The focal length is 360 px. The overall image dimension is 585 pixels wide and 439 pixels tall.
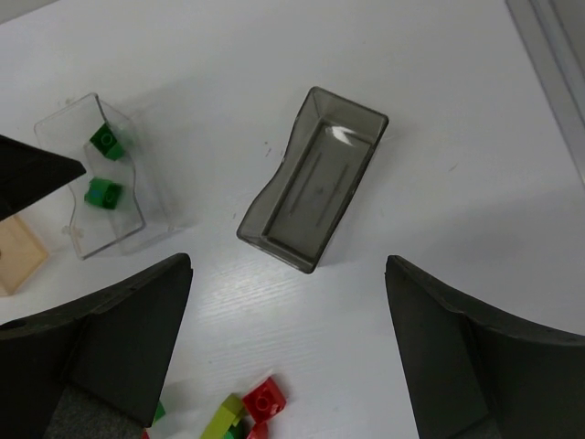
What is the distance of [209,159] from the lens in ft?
1.361

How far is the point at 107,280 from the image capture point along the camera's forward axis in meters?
0.417

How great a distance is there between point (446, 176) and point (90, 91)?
44.2 cm

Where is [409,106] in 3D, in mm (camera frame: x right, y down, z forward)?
(118, -119, 386)

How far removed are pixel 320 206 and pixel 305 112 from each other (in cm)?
10.1

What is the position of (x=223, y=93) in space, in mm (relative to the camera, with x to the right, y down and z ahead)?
(-91, -145, 422)

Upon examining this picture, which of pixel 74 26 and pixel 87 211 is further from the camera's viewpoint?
pixel 74 26

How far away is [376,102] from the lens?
1.289 feet

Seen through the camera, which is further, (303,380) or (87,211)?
(87,211)

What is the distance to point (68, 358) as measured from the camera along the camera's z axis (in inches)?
2.88

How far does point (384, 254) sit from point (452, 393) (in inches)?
11.58

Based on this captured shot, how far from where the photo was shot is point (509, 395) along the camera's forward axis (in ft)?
0.199

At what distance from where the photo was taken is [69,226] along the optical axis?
43.3 centimetres

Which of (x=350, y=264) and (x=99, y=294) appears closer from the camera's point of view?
(x=99, y=294)

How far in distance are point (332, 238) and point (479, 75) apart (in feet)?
0.767

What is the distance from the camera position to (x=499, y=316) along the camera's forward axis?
0.084 m

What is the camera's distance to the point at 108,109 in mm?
437

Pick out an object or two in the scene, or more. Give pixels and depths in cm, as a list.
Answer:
- smoky dark grey bin [315,182]: 39.1 cm
